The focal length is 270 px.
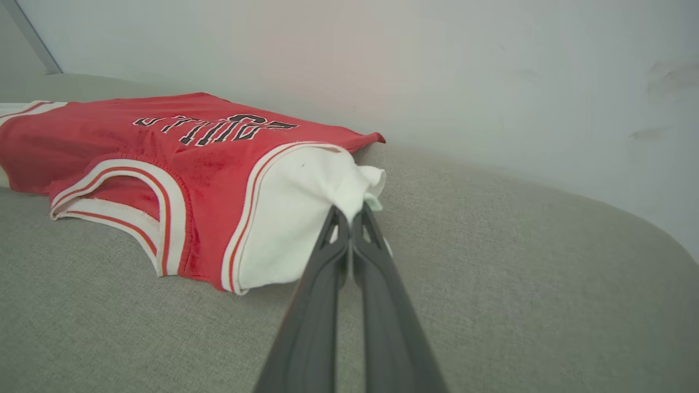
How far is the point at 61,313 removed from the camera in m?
0.18

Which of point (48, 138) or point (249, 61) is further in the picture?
point (249, 61)

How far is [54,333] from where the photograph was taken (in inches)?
6.70

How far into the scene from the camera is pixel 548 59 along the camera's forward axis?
0.38m

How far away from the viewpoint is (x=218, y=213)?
0.650ft

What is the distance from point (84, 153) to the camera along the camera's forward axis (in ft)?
0.82

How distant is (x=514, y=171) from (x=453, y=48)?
252 millimetres

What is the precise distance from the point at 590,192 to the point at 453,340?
18.73 inches

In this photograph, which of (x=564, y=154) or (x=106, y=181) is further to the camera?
(x=564, y=154)

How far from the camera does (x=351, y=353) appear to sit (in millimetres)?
175

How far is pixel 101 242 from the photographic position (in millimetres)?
220

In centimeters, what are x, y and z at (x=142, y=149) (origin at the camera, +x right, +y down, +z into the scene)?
(-19.8, -4.1, 25.3)

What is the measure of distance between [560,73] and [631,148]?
176 millimetres

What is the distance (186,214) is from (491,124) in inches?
18.61

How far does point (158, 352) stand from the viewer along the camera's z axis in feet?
0.55

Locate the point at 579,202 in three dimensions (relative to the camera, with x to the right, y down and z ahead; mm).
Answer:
(281, 13, 315)

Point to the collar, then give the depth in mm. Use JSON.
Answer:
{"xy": [126, 190], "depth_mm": 248}

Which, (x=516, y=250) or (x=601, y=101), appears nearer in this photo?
(x=516, y=250)
